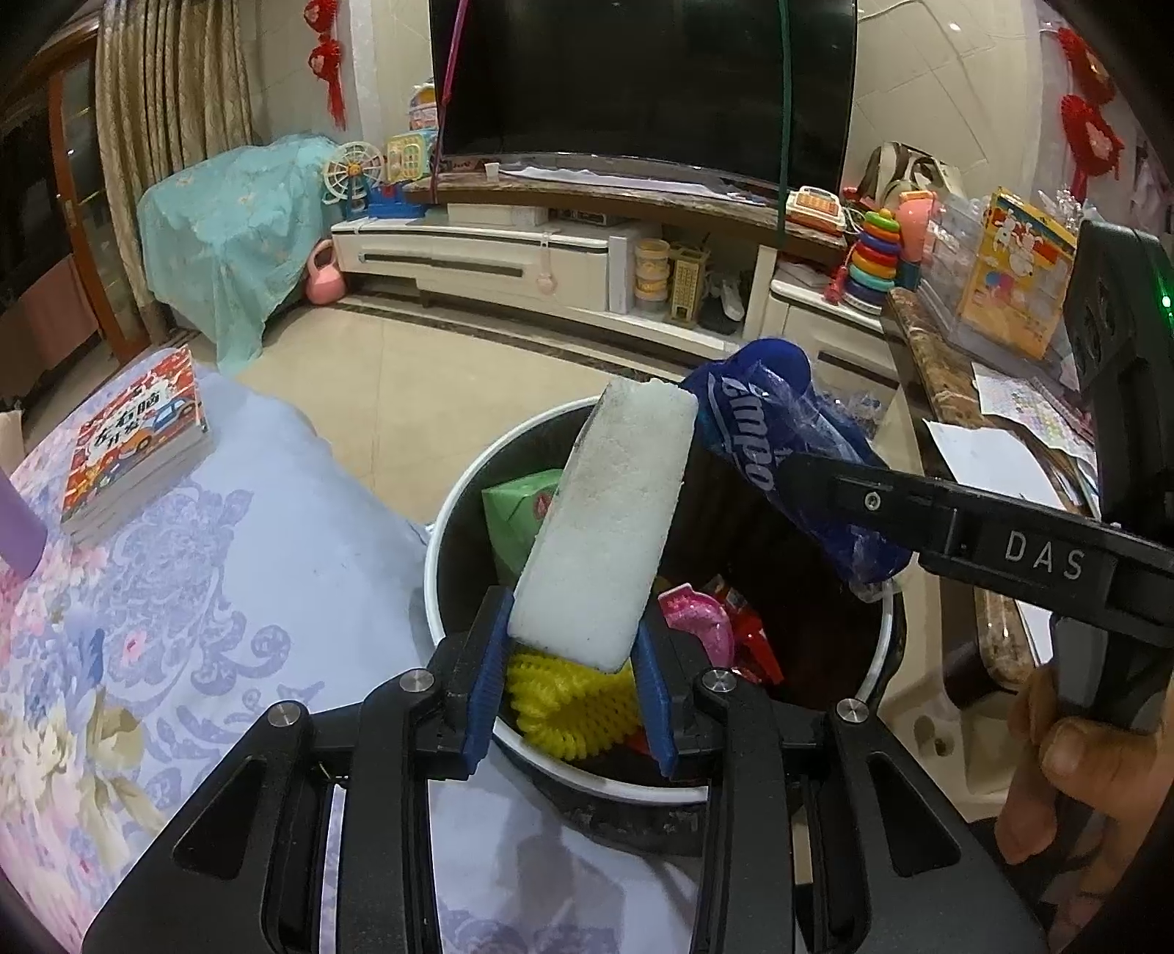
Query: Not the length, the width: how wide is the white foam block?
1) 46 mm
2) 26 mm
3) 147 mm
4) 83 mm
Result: 2
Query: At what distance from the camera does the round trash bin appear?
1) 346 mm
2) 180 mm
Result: 2
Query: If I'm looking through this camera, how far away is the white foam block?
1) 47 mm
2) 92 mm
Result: 2
